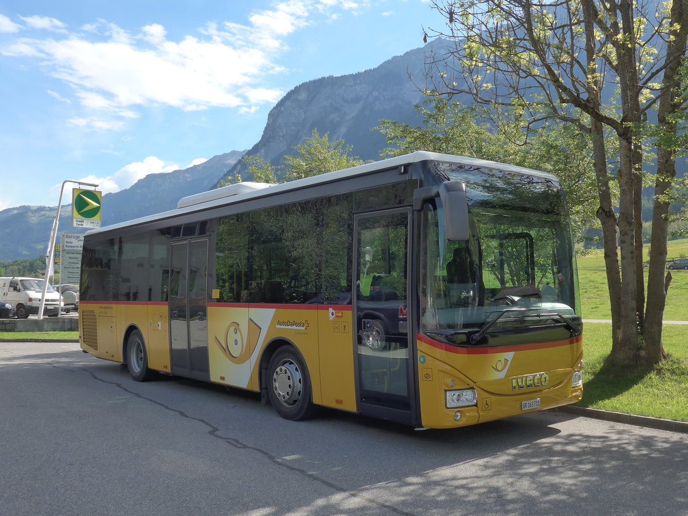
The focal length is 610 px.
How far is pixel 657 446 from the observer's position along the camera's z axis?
643 centimetres

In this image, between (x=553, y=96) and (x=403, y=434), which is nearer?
(x=403, y=434)

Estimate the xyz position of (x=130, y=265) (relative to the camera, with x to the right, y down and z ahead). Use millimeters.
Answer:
(-4260, 143, 12234)

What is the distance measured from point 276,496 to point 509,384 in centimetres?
271

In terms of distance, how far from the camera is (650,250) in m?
10.2

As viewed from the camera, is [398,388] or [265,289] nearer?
[398,388]

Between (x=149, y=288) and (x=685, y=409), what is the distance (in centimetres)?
881

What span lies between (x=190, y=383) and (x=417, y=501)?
7.83 meters

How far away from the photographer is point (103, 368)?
14.2m

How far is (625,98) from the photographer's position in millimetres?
9992

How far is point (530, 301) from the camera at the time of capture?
6594 millimetres

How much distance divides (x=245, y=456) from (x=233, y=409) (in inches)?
109

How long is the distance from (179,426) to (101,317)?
6.56 m

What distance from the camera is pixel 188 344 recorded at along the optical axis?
1019 centimetres

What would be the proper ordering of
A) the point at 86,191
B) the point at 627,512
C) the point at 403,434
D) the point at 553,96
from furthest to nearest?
the point at 86,191
the point at 553,96
the point at 403,434
the point at 627,512

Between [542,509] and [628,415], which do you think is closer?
[542,509]

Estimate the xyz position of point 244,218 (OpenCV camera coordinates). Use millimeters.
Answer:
(-1477, -583, 9109)

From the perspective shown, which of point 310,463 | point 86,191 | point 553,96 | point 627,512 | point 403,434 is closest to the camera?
point 627,512

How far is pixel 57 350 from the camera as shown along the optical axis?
736 inches

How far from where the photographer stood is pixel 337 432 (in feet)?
24.0

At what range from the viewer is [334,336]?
23.8 ft

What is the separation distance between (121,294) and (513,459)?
9.13 m

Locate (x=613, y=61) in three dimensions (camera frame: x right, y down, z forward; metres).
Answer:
(4.88, -3.56, 11.09)
